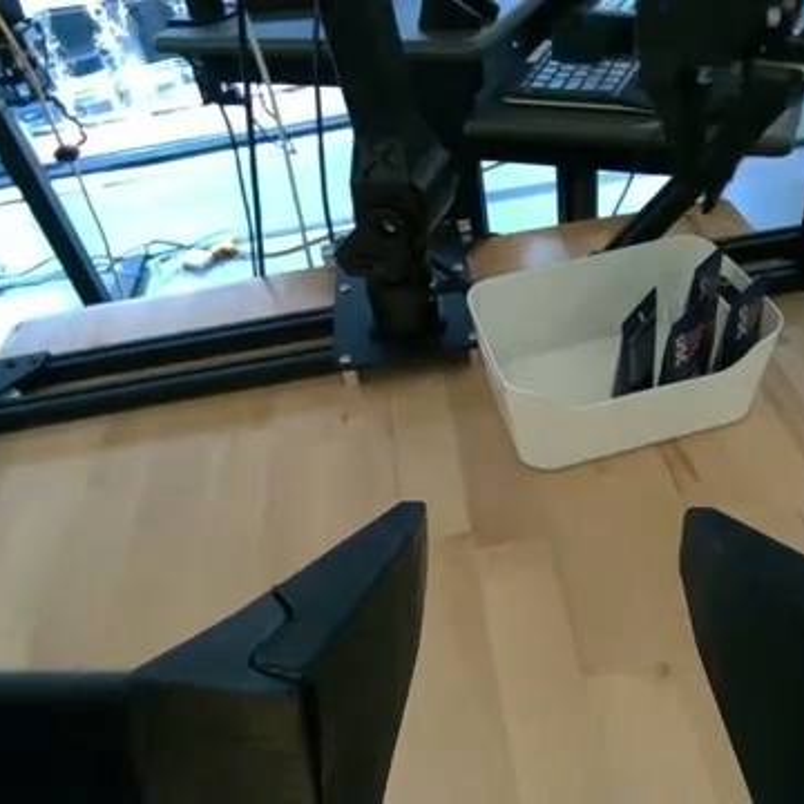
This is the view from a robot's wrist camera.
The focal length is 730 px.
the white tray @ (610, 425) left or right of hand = right
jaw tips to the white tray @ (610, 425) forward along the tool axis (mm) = 363
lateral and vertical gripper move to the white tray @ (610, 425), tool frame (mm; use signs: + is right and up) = [73, -123]
